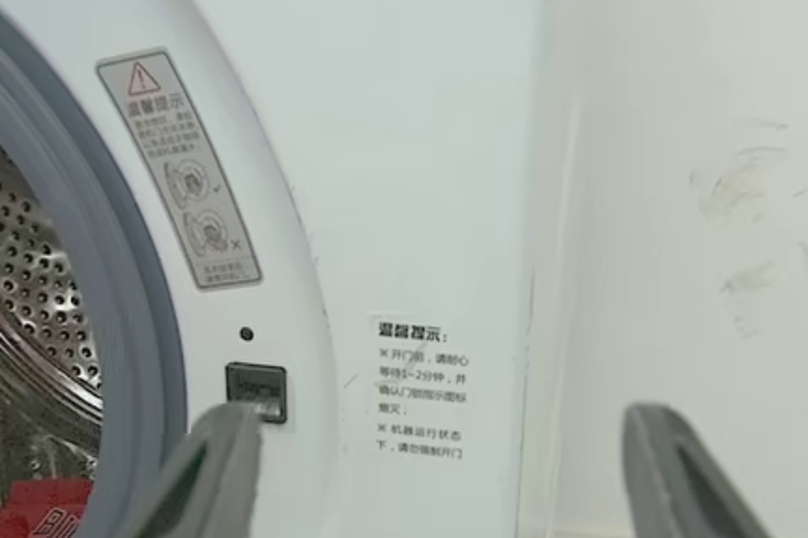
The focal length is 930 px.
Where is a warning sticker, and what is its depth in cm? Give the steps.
Position in the image: (178, 176)
Endpoints: (131, 56), (236, 285)
Size in the image = sqrt((236 - 131)^2 + (285 - 56)^2) = 252 px
Actual size ≈ 8.2 cm
Depth = focal length * actual size / size in the image = 930 * 8.2 / 252 = 30.3 cm
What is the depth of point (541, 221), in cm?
29.0
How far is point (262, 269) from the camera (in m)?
0.320
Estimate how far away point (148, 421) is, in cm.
35.2
